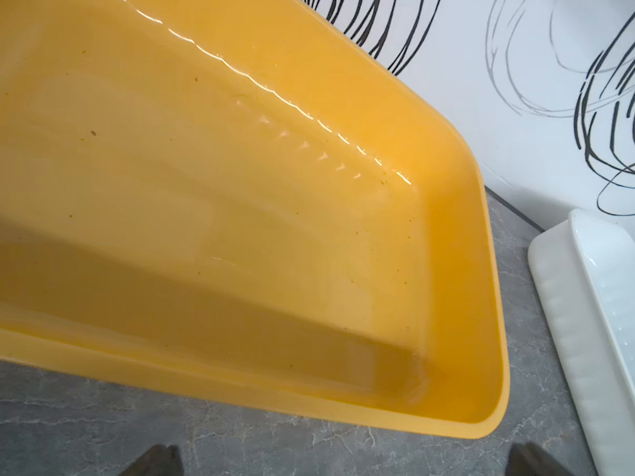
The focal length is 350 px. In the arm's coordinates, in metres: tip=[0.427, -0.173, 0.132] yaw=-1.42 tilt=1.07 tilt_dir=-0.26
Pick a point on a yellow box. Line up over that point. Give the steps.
Yellow box: at (493, 323)
Where the gripper would land: (202, 454)
Error right in the image ≈ 0.165 m
Error up in the image ≈ 0.076 m
Image right, in the arm's axes = (cos(yaw), sin(yaw)) = (cos(-1.42), sin(-1.42)) = (0.150, -0.989)
Image up, in the arm's axes = (-sin(yaw), cos(yaw)) = (0.989, 0.150)
Move = error right · image right + error up · image up = 0.165 · (0.150, -0.989) + 0.076 · (0.989, 0.150) = (0.100, -0.152) m
Goal = tip + move = (0.427, -0.173) + (0.100, -0.152) = (0.527, -0.325) m
Length of the move = √(0.100² + (-0.152)²) = 0.182 m
Lined up before moving (within 0.02 m)? 0.182 ≥ 0.02, so no
